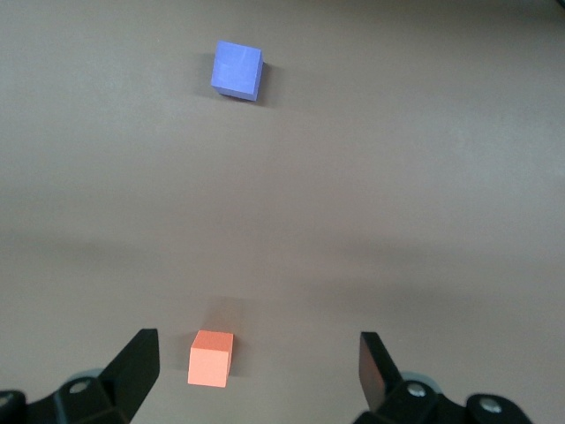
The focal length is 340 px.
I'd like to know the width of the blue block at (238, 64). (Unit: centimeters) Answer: 6.4 centimeters.
